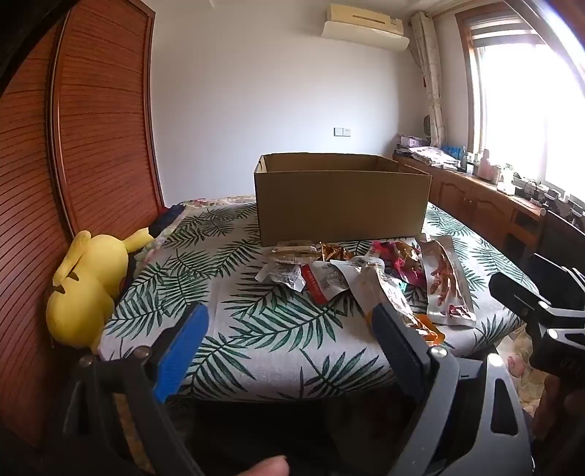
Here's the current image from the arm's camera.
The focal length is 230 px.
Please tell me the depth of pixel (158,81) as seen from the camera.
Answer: About 151.6 centimetres.
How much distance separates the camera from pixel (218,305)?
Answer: About 25.2 centimetres.
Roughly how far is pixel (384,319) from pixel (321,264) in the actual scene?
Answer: About 20.1 centimetres.
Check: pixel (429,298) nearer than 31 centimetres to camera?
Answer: Yes.
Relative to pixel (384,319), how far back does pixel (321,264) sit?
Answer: About 20.1 centimetres.
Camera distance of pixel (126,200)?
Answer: About 84.5 centimetres.
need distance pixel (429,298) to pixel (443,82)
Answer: About 244.1 centimetres.
